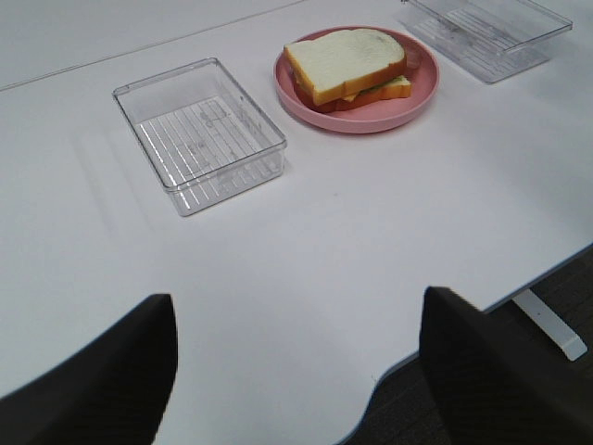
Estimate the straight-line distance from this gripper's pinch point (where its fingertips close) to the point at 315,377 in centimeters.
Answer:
26.0

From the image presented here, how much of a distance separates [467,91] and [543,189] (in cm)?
17.9

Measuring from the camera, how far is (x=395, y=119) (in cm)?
53.2

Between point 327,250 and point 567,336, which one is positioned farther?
point 567,336

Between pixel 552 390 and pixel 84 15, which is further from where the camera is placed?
pixel 84 15

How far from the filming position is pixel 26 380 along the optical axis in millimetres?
363

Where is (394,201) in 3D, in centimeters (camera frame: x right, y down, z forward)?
(10.3, -0.1, 47.6)

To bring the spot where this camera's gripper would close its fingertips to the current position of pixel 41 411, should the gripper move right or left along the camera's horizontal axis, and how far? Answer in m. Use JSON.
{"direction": "left", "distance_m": 0.038}

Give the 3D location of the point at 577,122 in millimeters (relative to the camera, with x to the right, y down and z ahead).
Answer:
(337, -95, 551)

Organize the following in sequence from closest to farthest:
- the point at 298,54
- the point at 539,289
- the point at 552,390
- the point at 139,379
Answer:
the point at 552,390 < the point at 139,379 < the point at 298,54 < the point at 539,289

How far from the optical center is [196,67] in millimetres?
566

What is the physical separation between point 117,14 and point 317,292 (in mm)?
609

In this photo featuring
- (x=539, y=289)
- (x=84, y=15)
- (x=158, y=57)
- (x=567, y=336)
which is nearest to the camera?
(x=158, y=57)

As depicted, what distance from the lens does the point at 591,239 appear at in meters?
0.438

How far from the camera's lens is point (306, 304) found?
0.400 m

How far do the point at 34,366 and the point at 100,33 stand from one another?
1.752 ft

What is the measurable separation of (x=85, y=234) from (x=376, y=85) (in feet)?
1.221

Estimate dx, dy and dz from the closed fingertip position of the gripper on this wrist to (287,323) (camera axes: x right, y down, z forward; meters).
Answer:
(-0.006, 0.071, 0.268)

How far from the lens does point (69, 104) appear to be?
1.971 feet

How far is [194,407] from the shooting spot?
34.6 cm

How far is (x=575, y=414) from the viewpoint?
0.064 metres

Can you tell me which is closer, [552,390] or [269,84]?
[552,390]

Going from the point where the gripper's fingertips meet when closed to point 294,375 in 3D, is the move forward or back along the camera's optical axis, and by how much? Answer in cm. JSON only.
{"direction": "forward", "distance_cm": 23.9}

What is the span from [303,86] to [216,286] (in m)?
0.276

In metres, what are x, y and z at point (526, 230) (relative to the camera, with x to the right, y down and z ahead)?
(0.225, 0.027, 0.447)

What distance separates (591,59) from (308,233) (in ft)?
1.623

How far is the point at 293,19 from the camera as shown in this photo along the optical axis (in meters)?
0.735
